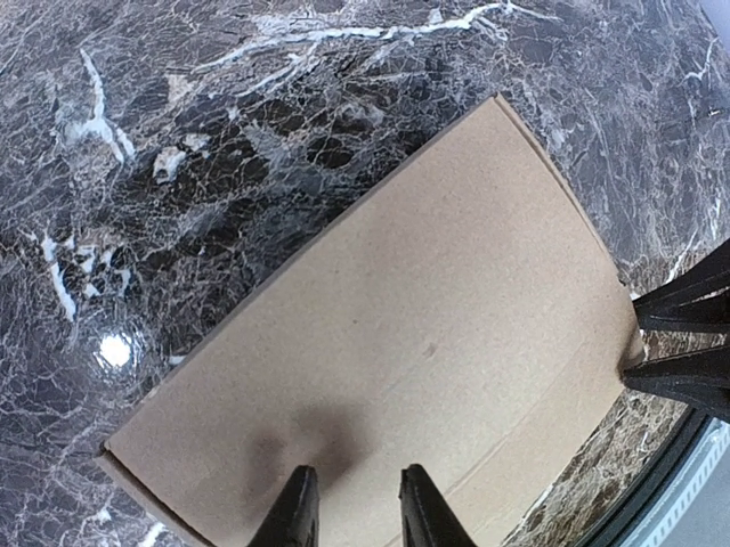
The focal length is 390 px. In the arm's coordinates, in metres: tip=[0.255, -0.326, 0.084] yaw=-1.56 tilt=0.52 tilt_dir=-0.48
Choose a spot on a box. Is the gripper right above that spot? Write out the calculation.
Box: at (449, 333)
Where the gripper would land: (349, 456)
Error right in the image ≈ 0.032 m
Error up in the image ≈ 0.036 m
Image right, in the arm's axes = (cos(yaw), sin(yaw)) = (cos(-1.56), sin(-1.56)) = (0.011, -1.000)
Image up, in the arm's axes = (-sin(yaw), cos(yaw)) = (1.000, 0.011)
Move = error right × image right + error up × image up = 0.032 × (0.011, -1.000) + 0.036 × (1.000, 0.011) = (0.036, -0.032) m
New position = tip + move = (0.255, -0.326) + (0.036, -0.032) = (0.291, -0.358) m
Length of the move = √(0.036² + (-0.032)²) = 0.048 m
Lined up (within 0.02 m)? 0.048 ≥ 0.02, so no
